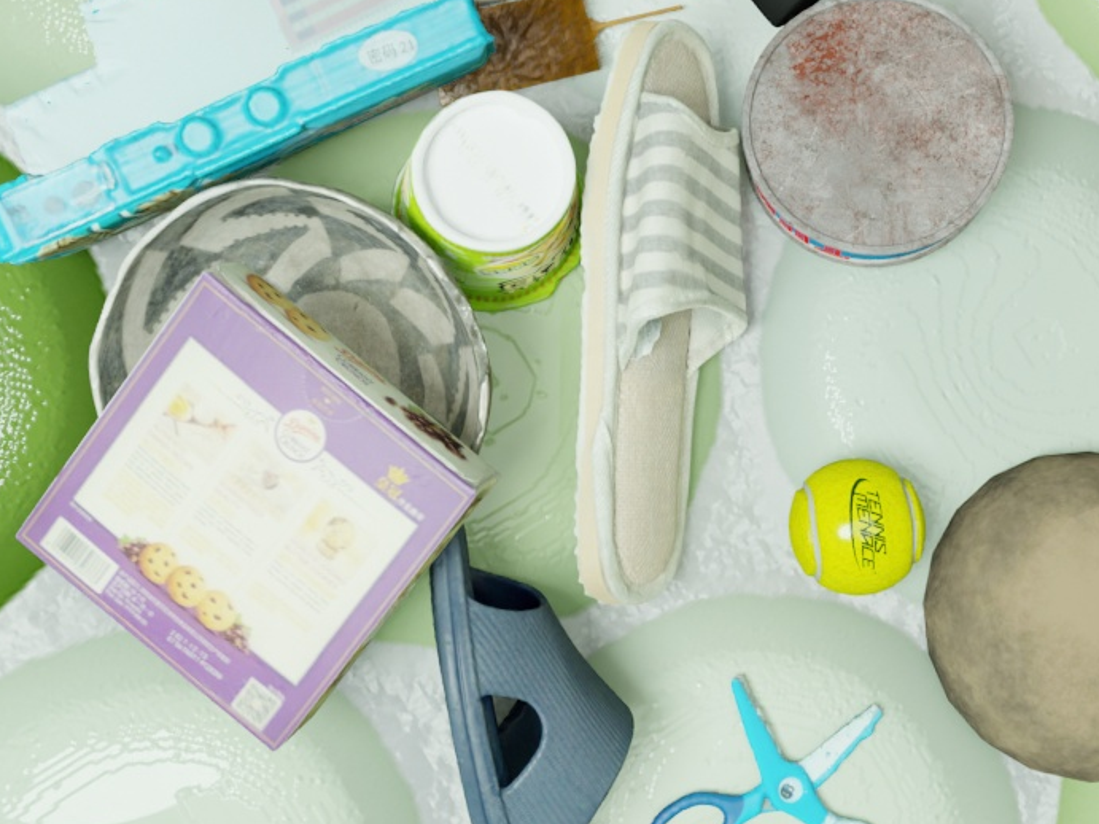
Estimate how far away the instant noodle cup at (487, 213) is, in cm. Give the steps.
Endpoints: (488, 91), (488, 308)
Physical span ≈ 10.0 cm
Span in pixels = 308 − 91 = 217 px
Focal length ≈ 1460 px
Depth = focal length × physical span / span in pixels = 1460 × 10.0 / 217 = 67.3 cm
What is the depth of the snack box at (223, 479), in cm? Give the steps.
Endpoints: (359, 358), (136, 639)
Physical span ≈ 14.9 cm
Span in pixels = √((359 − 136)² + (639 − 358)²) = 359 px
Depth = focal length × physical span / span in pixels = 1460 × 14.9 / 359 = 60.6 cm
